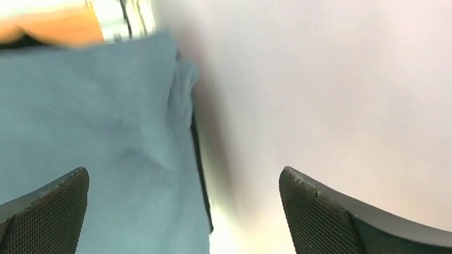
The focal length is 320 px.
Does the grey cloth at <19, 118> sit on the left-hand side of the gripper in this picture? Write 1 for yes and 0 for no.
1
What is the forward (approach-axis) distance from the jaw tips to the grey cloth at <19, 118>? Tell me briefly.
The approach depth from the fingertips to the grey cloth at <19, 118> is about 2.9 in.
